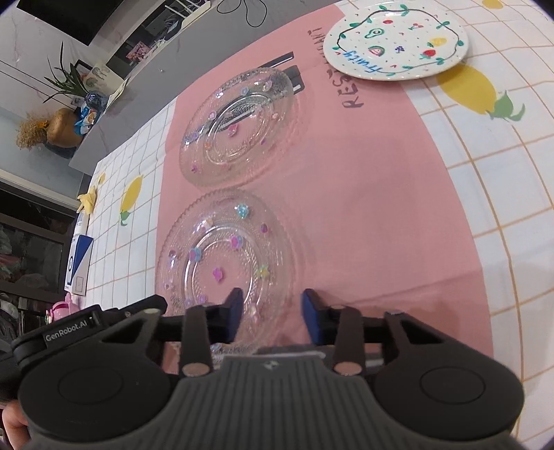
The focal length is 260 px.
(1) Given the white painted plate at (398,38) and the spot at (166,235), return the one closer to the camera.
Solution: Looks like the white painted plate at (398,38).
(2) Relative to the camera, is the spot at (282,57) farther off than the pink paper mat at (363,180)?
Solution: Yep
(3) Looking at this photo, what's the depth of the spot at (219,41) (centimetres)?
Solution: Depth: 100.9 centimetres.
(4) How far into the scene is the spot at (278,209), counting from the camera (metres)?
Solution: 0.198 metres or so.
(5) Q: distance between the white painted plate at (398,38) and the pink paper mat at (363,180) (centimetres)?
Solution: Roughly 15.7 centimetres.
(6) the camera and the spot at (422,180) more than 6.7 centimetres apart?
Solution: Yep
